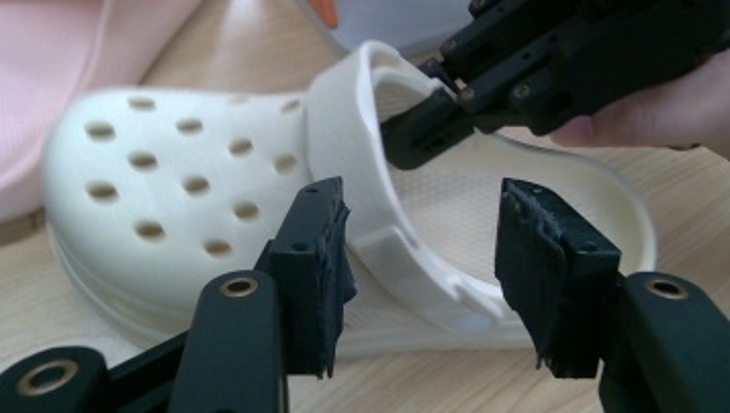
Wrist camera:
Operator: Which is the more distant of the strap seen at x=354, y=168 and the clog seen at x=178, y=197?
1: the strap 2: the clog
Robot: 2
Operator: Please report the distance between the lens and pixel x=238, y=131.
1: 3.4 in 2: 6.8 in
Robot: 2
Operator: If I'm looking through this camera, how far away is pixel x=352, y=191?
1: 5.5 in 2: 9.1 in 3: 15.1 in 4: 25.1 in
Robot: 1
